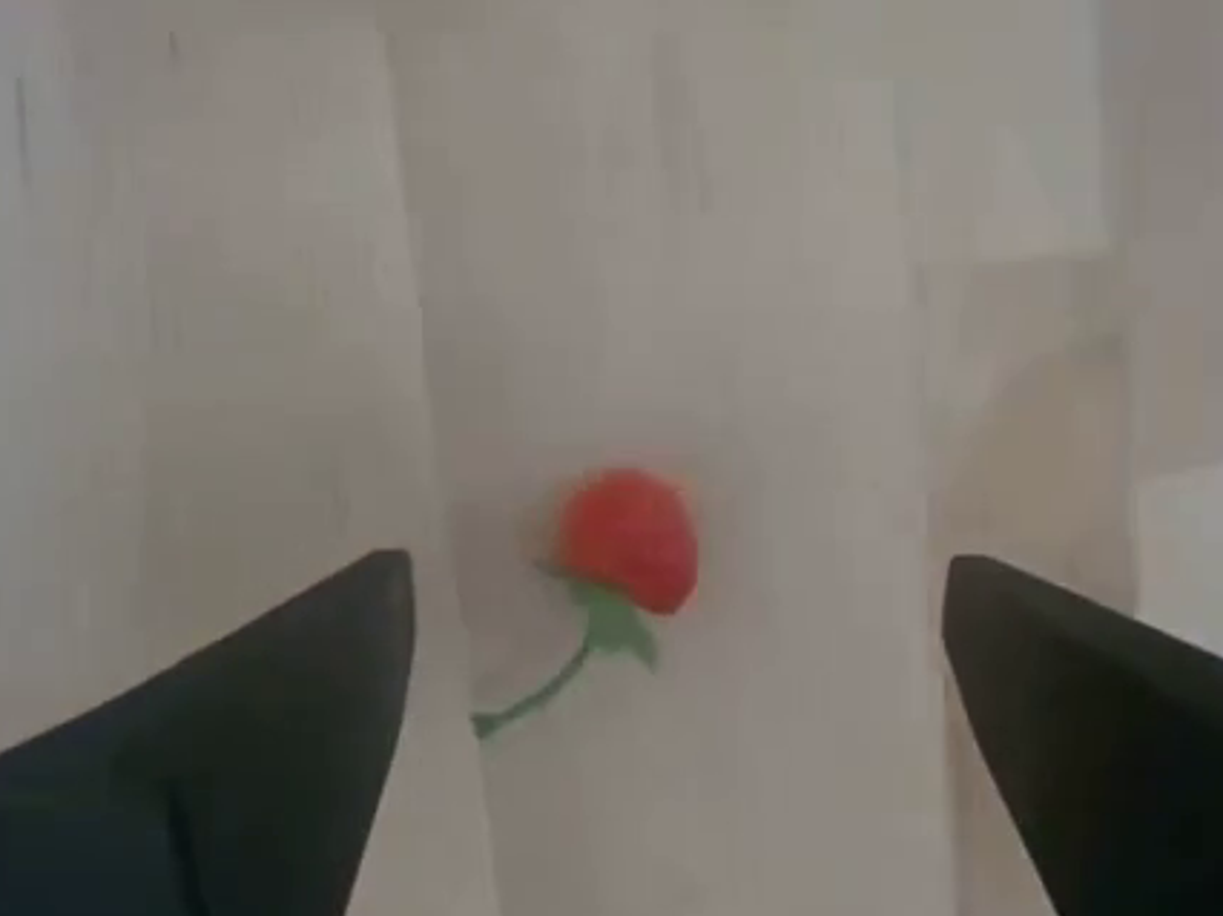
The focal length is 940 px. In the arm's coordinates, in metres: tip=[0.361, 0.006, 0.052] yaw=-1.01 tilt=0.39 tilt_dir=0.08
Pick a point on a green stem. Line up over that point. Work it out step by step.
Green stem: at (615, 624)
Going straight down, the gripper lands at: (598, 553)
Offset right in the picture ≈ 0.004 m
Offset up in the picture ≈ -0.013 m
Picture right, in the arm's axes = (cos(yaw), sin(yaw)) = (cos(-1.01), sin(-1.01)) = (0.532, -0.847)
Picture up, in the arm's axes = (-sin(yaw), cos(yaw)) = (0.847, 0.532)
Move = offset right × picture right + offset up × picture up = 0.004 × (0.532, -0.847) + (-0.013) × (0.847, 0.532) = (-0.009, -0.010) m
Goal = tip + move = (0.361, 0.006) + (-0.009, -0.010) = (0.352, -0.004) m
Distance to move = √((-0.009)² + (-0.010)²) = 0.013 m
Lined up to begin with (within 0.02 m)? 0.013 < 0.02, so yes
